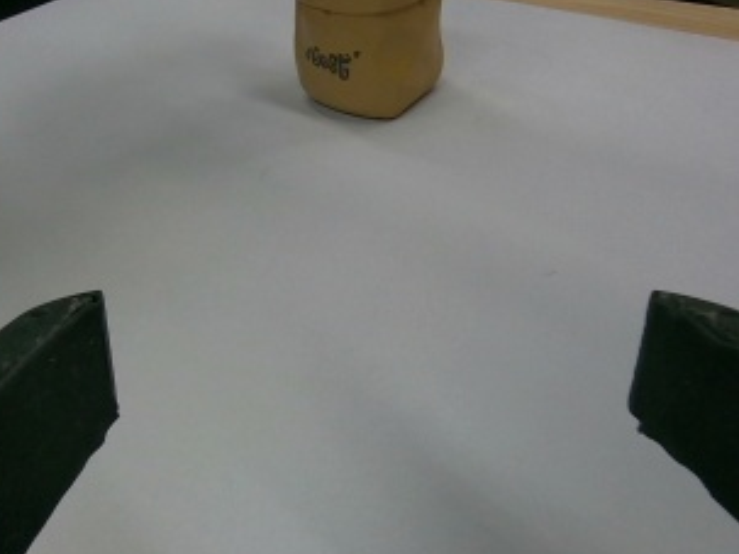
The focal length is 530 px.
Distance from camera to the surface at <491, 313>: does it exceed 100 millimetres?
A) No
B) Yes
B
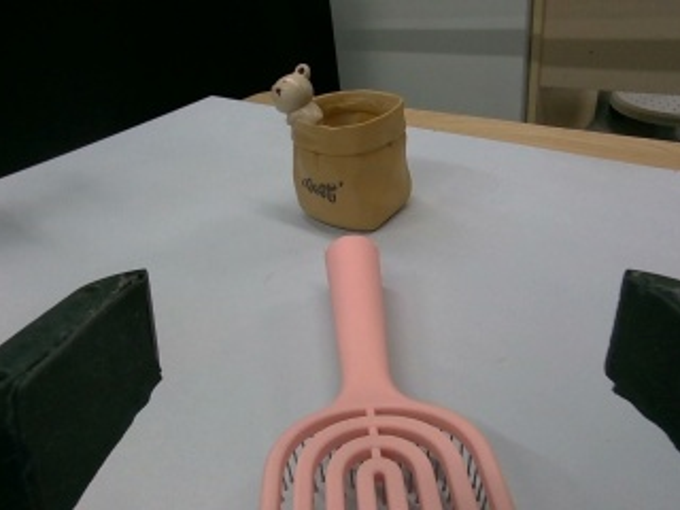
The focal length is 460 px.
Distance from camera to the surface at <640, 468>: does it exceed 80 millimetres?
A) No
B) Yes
B
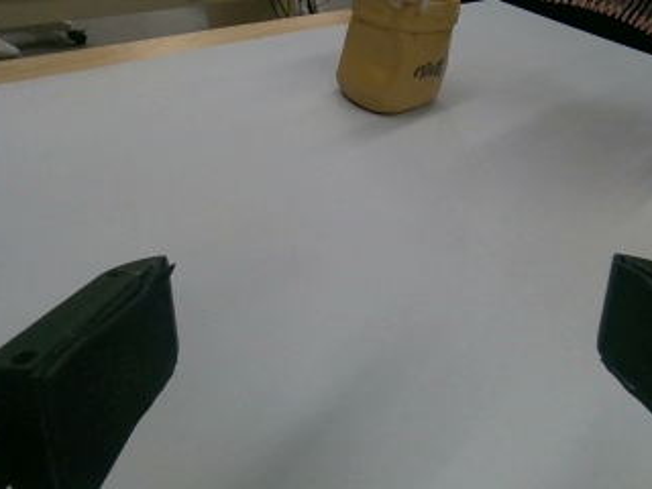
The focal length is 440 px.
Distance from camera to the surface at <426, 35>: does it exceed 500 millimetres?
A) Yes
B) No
B
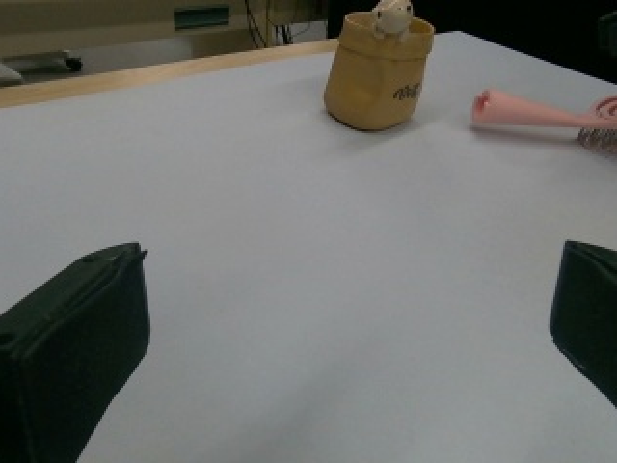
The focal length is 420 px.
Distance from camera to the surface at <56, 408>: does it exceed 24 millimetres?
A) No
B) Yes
B
